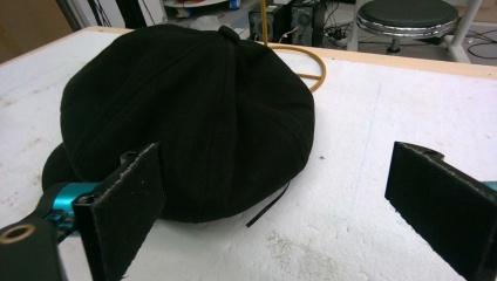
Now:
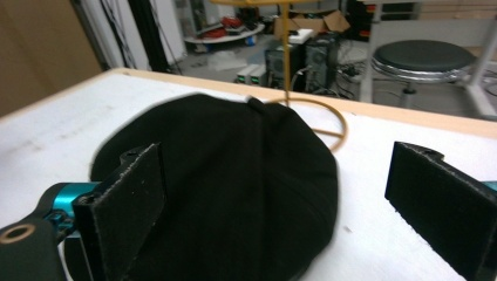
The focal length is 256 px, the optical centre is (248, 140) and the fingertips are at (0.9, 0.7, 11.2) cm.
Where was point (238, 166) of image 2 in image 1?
[210, 90]
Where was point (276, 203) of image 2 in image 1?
[250, 127]
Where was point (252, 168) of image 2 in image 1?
[225, 91]
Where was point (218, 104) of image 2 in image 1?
[189, 32]
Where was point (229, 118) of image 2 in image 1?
[201, 45]
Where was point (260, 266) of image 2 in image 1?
[235, 182]
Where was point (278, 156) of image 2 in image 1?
[254, 88]
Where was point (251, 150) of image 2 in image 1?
[224, 75]
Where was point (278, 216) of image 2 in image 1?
[253, 138]
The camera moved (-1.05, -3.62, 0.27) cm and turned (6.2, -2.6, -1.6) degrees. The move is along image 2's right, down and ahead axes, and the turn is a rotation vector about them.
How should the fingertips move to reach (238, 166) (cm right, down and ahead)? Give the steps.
Match in image 1: (210, 90)
Lens distortion: small
Corrected for the turn = (210, 90) rotated by (-6.2, 2.6, 1.6) degrees = (223, 118)
Disparity in y = 118 - 166 = -48 px
Pixels from centre = 118 - 140 = -22 px
Depth = (focal length * move down - pixels from centre * move ahead) / disparity = (256 * (-3.62) - (-22) * 0.27) / (-48) = (-926.72 - (-5.94)) / (-48) = -920.78 / (-48) = 19.2 cm
Right of the camera = (x - centre x) * depth / focal length = (238 - 248) * 19.2 / 256 = -0.8 cm
Down from the camera = (y - centre y) * depth / focal length = (166 - 140) * 19.2 / 256 = 1.9 cm
From the fingertips = (right, down, depth) - fingertips = (-0.8, 1.9, 19.2) - (0.9, 0.7, 11.2) = (-1.7, 1.2, 8.0) cm
Would closing now pinch that exact spot? no
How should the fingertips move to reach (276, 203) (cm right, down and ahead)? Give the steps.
Match in image 1: (250, 127)
Lens distortion: small
Corrected for the turn = (250, 127) rotated by (-6.2, 2.6, 1.6) degrees = (262, 155)
Disparity in y = 155 - 203 = -48 px
Pixels from centre = 155 - 140 = 15 px
Depth = (focal length * move down - pixels from centre * move ahead) / disparity = (256 * (-3.62) - 15 * 0.27) / (-48) = (-926.72 - 4.05) / (-48) = -930.77 / (-48) = 19.4 cm
Right of the camera = (x - centre x) * depth / focal length = (276 - 248) * 19.4 / 256 = 2.1 cm
Down from the camera = (y - centre y) * depth / focal length = (203 - 140) * 19.4 / 256 = 4.8 cm
From the fingertips = (right, down, depth) - fingertips = (2.1, 4.8, 19.4) - (0.9, 0.7, 11.2) = (1.2, 4.1, 8.2) cm
Would closing now pinch that exact spot? no
